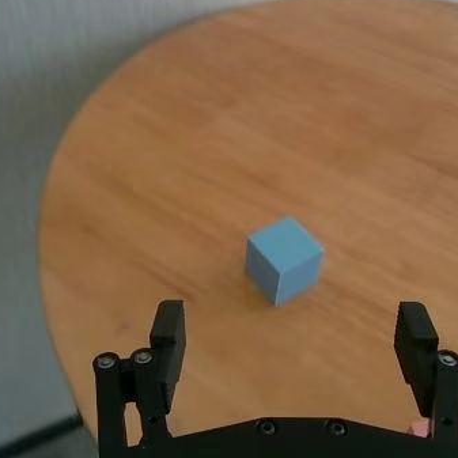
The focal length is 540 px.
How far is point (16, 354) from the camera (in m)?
0.757
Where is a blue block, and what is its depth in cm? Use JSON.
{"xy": [283, 261], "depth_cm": 27.9}
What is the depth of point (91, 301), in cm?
28.8
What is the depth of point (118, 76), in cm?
44.6
